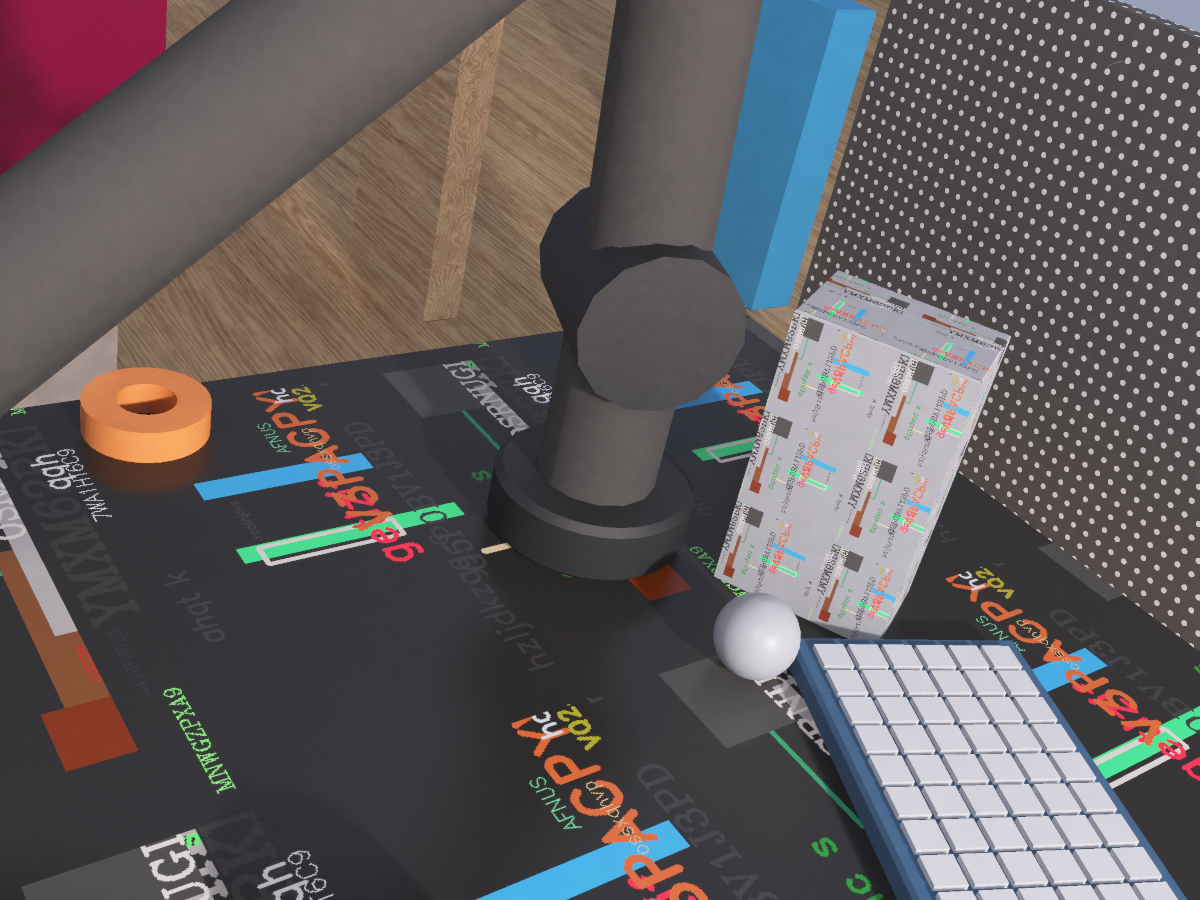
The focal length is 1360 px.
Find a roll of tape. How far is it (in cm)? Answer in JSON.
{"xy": [140, 432], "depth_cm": 71.3}
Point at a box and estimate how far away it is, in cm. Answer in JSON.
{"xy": [857, 453], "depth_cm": 66.8}
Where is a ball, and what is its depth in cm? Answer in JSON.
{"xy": [756, 636], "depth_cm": 64.6}
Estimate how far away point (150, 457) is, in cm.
72.3
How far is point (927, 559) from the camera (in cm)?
79.5
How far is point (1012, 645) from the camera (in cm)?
71.5
